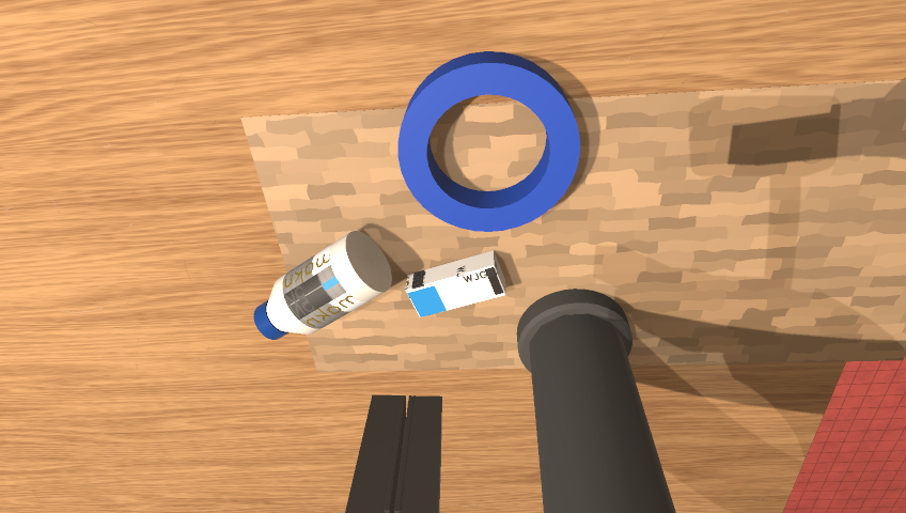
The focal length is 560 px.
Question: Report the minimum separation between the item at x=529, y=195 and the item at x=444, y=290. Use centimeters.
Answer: about 3.1 centimetres

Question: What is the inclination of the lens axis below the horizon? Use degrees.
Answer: about 55°

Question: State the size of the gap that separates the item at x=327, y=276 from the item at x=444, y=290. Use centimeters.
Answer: about 1.3 centimetres

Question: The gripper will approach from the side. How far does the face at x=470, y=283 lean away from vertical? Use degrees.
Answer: about 90°

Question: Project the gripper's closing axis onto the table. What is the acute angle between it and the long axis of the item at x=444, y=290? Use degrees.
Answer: about 22°

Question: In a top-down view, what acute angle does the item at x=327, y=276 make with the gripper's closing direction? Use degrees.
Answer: about 37°

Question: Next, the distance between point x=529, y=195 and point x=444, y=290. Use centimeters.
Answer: about 10.0 centimetres

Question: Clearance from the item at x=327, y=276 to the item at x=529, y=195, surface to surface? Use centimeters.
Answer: about 5.8 centimetres

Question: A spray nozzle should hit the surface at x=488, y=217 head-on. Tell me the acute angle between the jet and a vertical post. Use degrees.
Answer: about 0°

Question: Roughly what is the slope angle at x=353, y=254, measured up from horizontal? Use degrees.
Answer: about 89°

